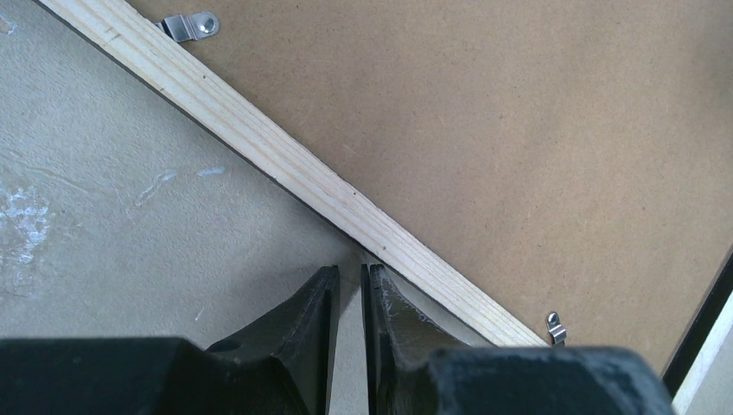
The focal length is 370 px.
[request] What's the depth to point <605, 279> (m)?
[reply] 0.194 m
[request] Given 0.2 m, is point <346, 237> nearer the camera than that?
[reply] yes
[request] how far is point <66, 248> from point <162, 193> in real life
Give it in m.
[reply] 0.034 m
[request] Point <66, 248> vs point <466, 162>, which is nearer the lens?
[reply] point <66, 248>
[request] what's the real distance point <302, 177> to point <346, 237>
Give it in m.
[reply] 0.032 m
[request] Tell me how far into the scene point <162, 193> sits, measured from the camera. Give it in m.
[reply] 0.127 m
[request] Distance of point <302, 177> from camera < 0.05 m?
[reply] no
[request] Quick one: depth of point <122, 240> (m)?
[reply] 0.124 m
